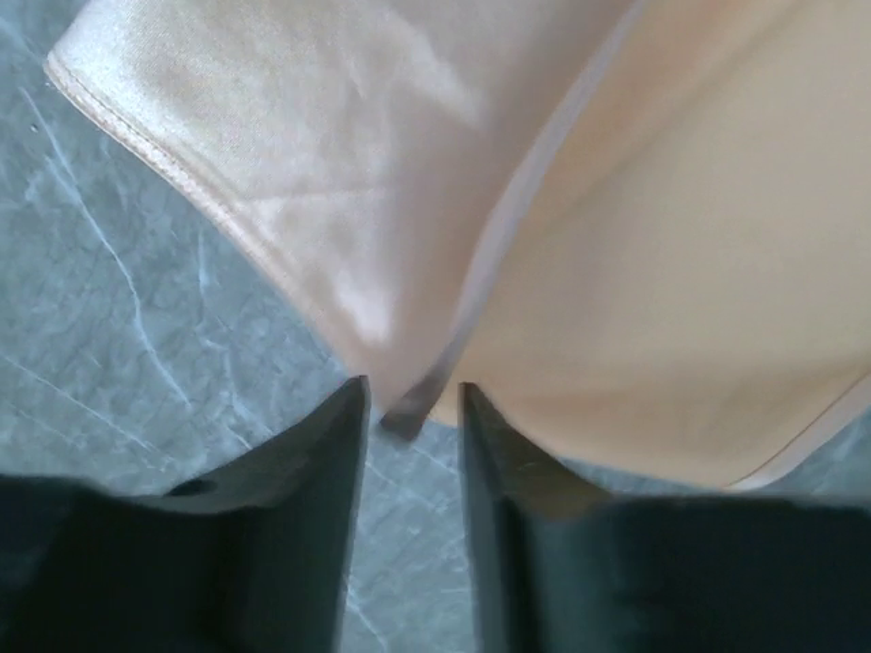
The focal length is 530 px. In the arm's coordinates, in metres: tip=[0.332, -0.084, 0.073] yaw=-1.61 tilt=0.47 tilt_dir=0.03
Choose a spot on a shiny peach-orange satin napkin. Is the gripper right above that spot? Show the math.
Shiny peach-orange satin napkin: pixel (591, 210)
Going straight down, the gripper lands at: (426, 310)
Error right in the picture ~ 0.059 m
Error up in the picture ~ 0.039 m
Picture right, in the arm's axes = (cos(yaw), sin(yaw)) = (cos(-1.61), sin(-1.61)) = (-0.039, -0.999)
Picture up, in the arm's axes = (-sin(yaw), cos(yaw)) = (0.999, -0.039)
Move = error right * picture right + error up * picture up = 0.059 * (-0.039, -0.999) + 0.039 * (0.999, -0.039) = (0.037, -0.060) m
New position = tip + move = (0.332, -0.084) + (0.037, -0.060) = (0.369, -0.144) m
Distance to move = sqrt(0.037**2 + (-0.060)**2) = 0.070 m
Lined up (within 0.02 m)? 0.070 >= 0.02, so no
